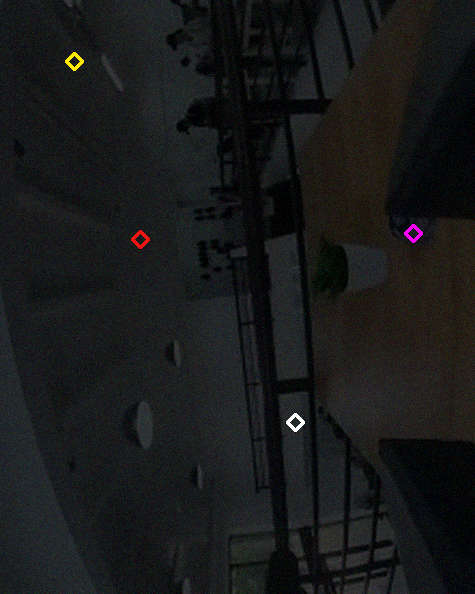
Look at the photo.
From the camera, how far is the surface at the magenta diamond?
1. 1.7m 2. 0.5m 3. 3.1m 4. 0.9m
2
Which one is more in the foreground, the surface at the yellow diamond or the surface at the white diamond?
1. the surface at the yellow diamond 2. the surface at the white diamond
1
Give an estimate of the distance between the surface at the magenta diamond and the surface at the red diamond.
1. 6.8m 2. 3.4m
1
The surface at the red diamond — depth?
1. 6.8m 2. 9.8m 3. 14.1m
1
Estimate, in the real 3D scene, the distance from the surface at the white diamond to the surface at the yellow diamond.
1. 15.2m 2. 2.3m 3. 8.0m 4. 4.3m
3
